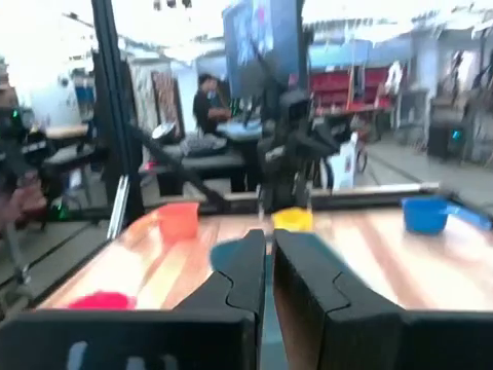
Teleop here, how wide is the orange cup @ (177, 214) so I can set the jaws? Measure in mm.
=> 77
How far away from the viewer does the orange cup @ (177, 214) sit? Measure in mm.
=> 701
